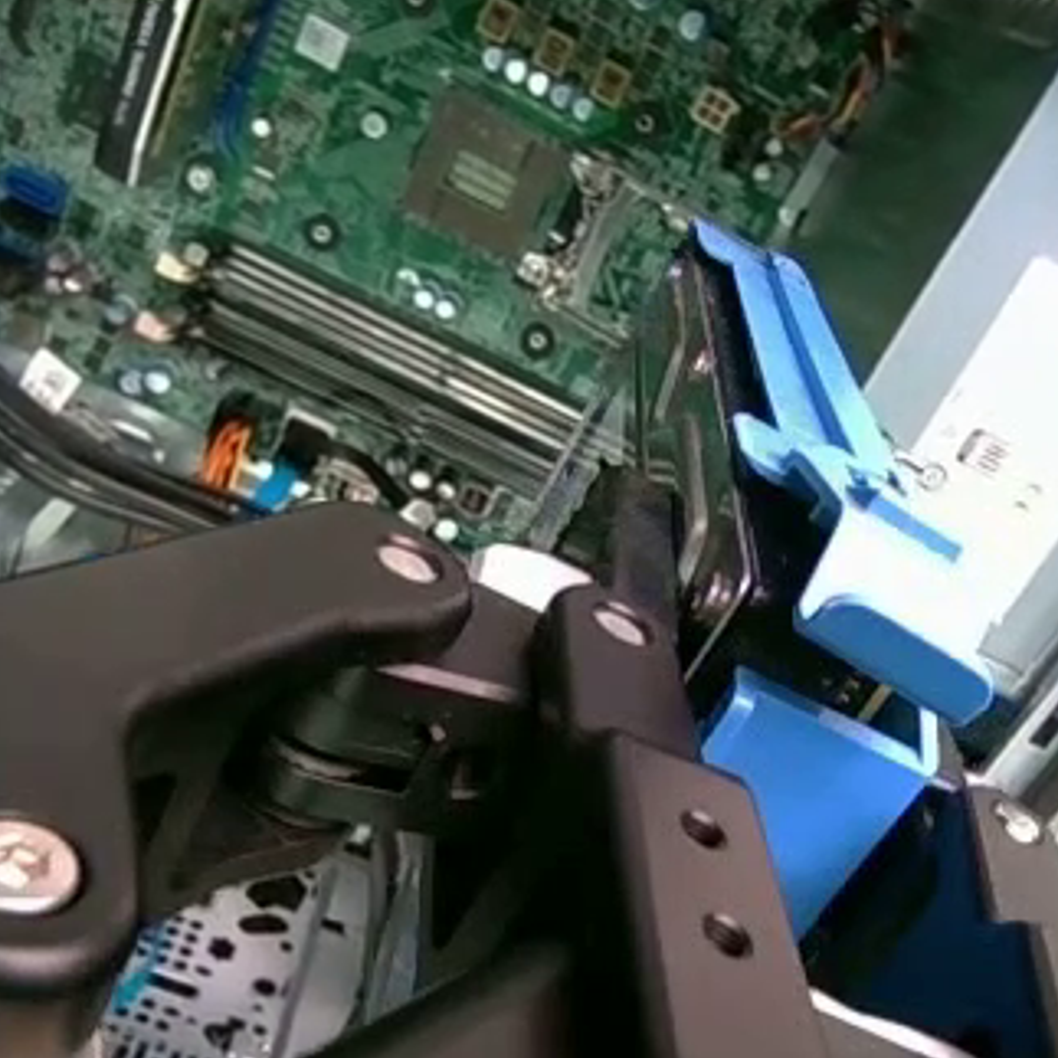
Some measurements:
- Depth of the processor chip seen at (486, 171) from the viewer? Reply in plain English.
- The processor chip seen at (486, 171) lies at roughly 39.3 cm from the camera.
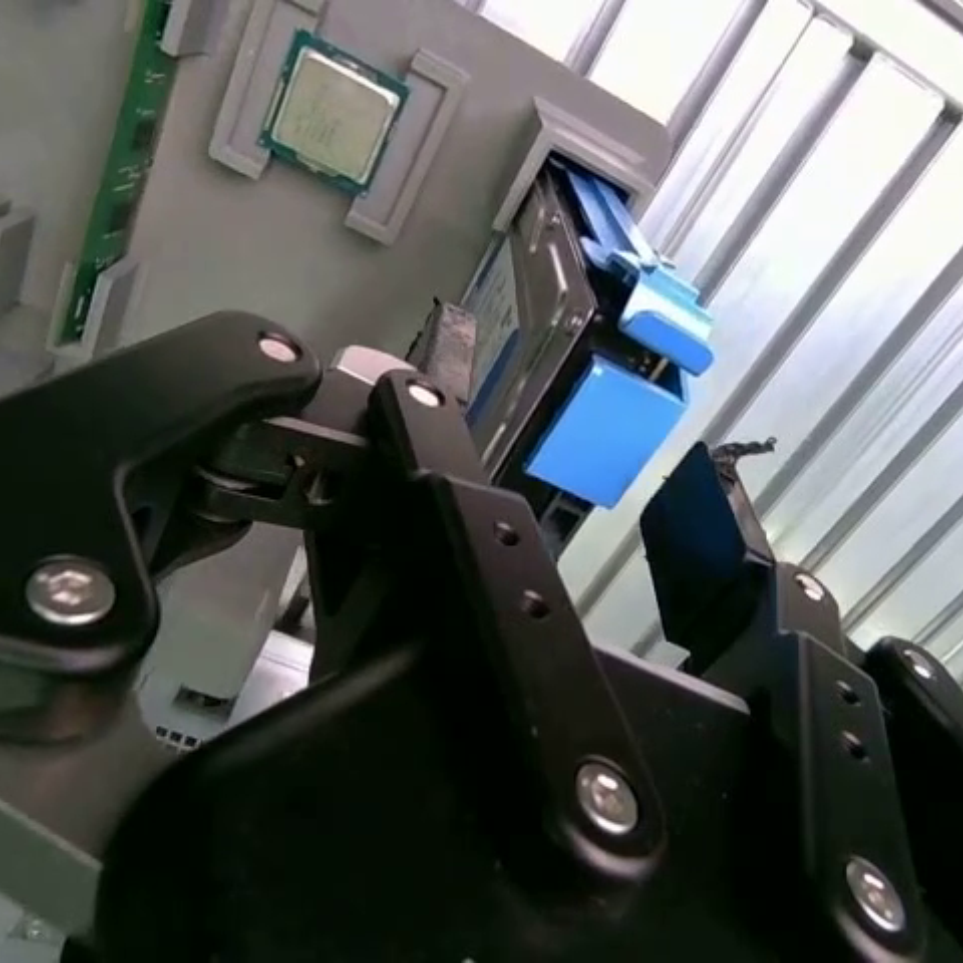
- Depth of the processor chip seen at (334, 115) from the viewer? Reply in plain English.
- The processor chip seen at (334, 115) lies at roughly 24.5 cm from the camera.
